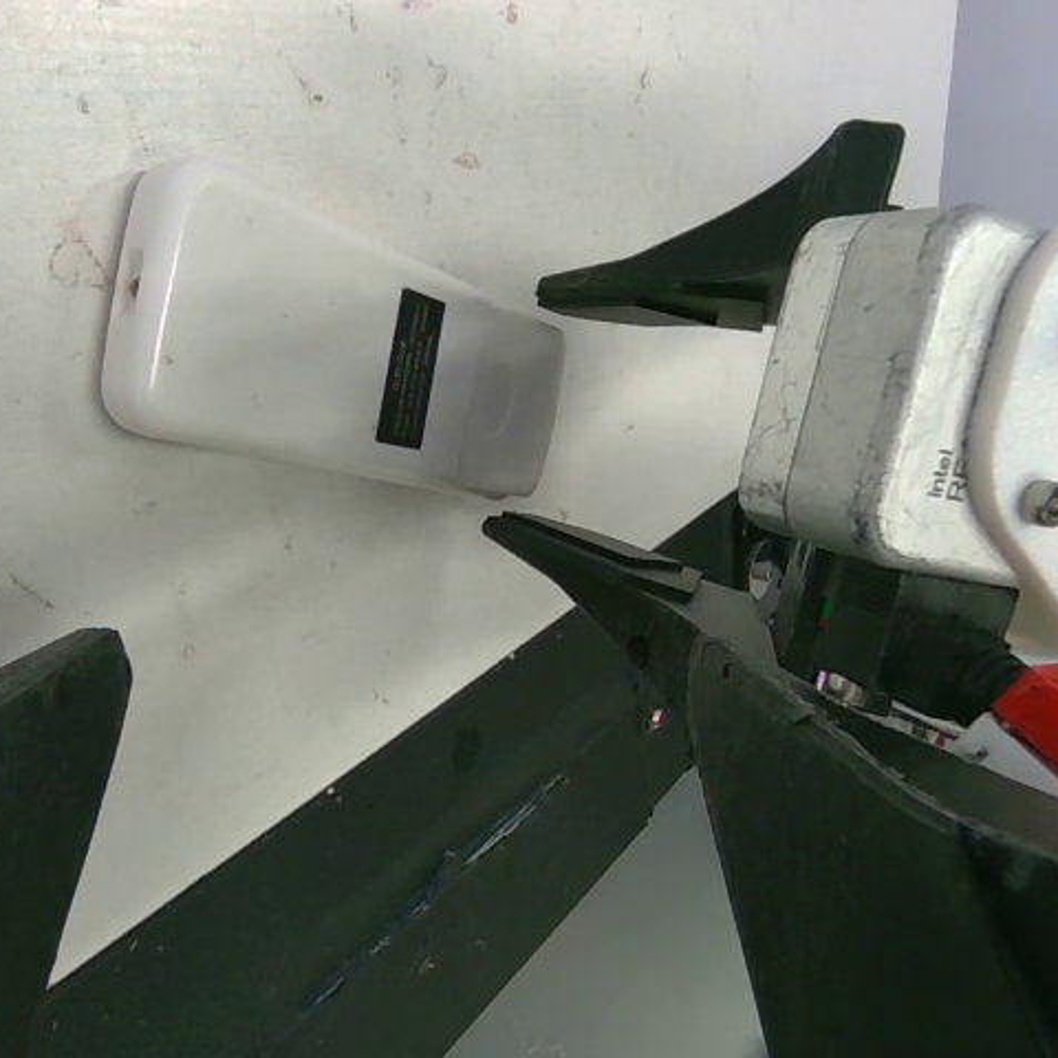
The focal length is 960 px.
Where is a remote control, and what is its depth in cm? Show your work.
Location: (327, 364)
Edge pixels: (314, 466), (356, 234)
Size in pixels = sqrt((356 - 314)^2 + (466 - 234)^2) = 236 px
True size ≈ 5.2 cm
Depth = focal length * true size / size in pixels = 960 * 5.2 / 236 = 21.2 cm
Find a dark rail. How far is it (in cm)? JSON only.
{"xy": [435, 840], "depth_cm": 30.9}
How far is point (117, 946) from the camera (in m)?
0.218
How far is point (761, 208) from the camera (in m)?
0.193
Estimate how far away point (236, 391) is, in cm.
19.4
